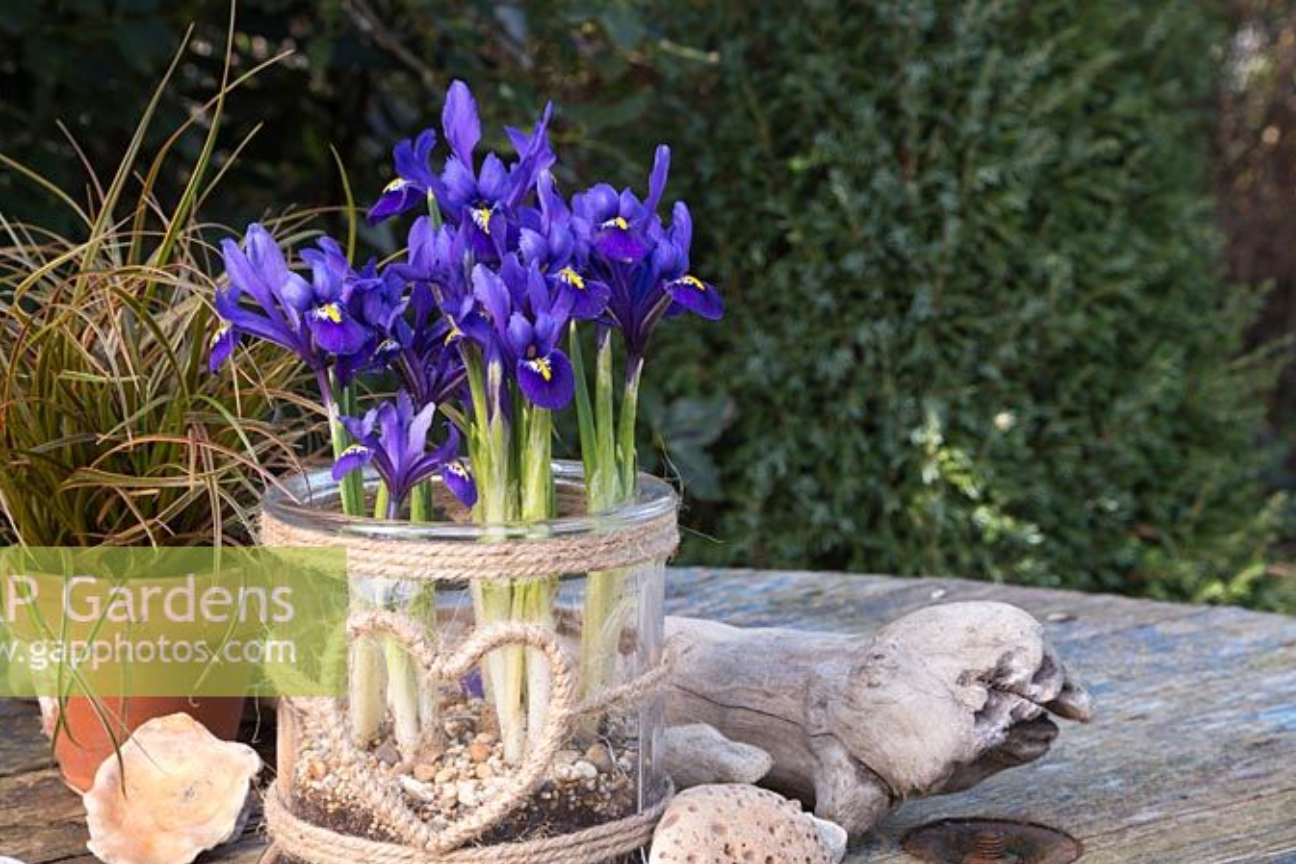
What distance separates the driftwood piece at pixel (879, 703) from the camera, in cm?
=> 116 cm
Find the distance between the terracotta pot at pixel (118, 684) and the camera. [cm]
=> 119 cm
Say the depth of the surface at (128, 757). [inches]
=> 46 in
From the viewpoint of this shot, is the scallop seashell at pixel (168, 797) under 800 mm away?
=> no
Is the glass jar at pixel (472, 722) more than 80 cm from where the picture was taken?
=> yes
